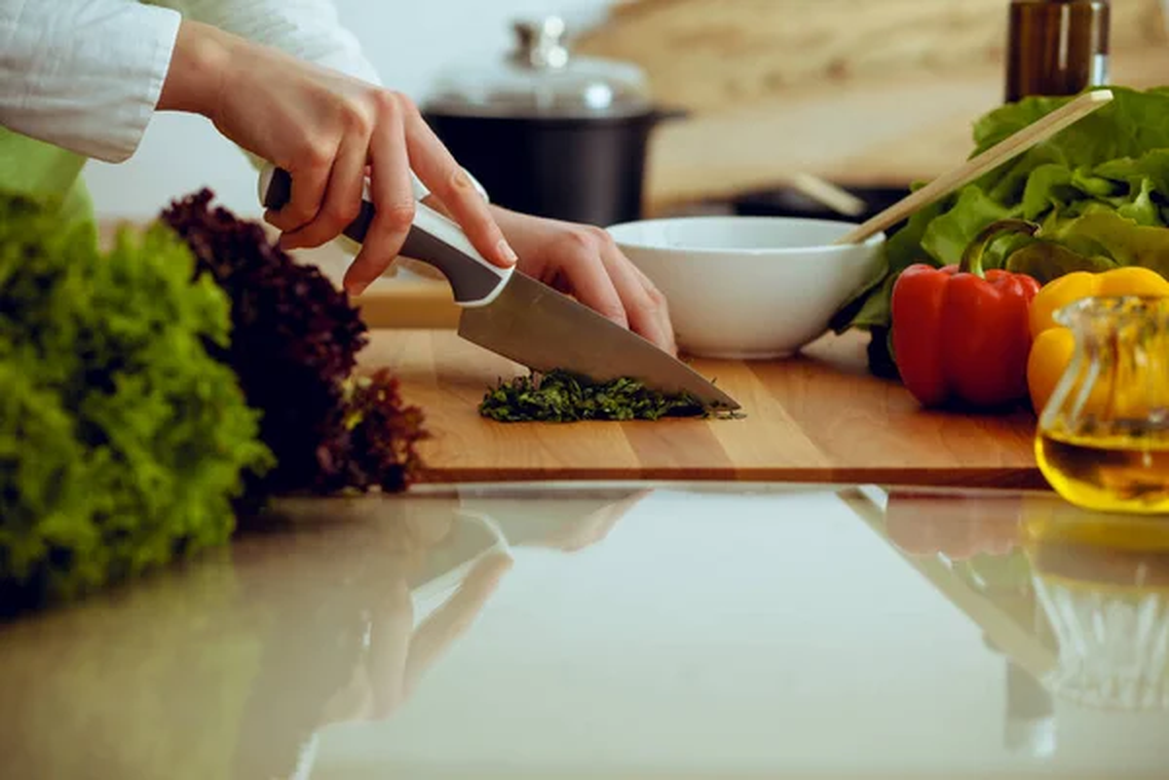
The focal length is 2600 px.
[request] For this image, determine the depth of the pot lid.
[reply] I'd say 2.66 m.
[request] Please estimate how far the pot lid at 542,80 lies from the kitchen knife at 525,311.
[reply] Looks like 1.08 m.
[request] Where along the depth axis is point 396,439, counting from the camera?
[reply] It's about 1.40 m away.
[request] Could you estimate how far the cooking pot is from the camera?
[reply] That's 2.55 m.
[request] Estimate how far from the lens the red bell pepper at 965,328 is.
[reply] It's about 1.66 m away.
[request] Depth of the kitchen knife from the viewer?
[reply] 1.62 m or so.
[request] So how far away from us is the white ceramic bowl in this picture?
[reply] Roughly 1.80 m from the viewpoint.
